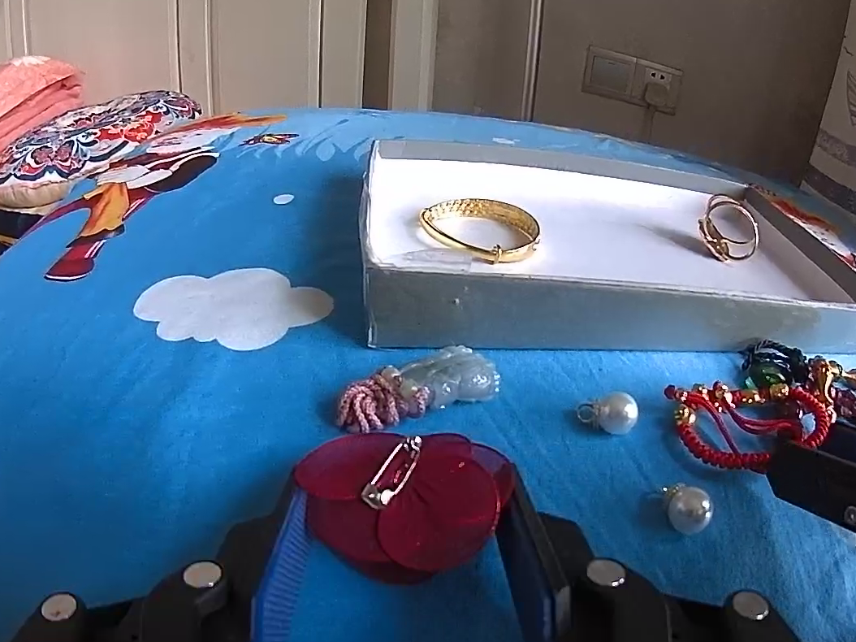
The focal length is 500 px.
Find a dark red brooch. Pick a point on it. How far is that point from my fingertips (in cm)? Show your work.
Where the fingertips would meet: at (404, 487), depth ≈ 13.1 cm
Dark red brooch: at (408, 509), depth ≈ 10.4 cm
Forward = object depth - fingertip depth = 10.4 - 13.1 = -2.7 cm
Right of the fingertips ≈ 0.1 cm
Down from the fingertips ≈ -0.2 cm
Distance = √(forward² + right² + down²) = √((-2.7)² + 0.1² + (-0.2)²) = 2.7 cm
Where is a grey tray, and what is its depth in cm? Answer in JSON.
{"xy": [570, 314], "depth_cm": 17.4}
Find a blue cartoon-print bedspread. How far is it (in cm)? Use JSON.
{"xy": [83, 392], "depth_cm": 15.6}
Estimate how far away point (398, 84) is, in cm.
76.4
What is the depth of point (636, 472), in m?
0.142
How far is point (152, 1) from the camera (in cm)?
74.4
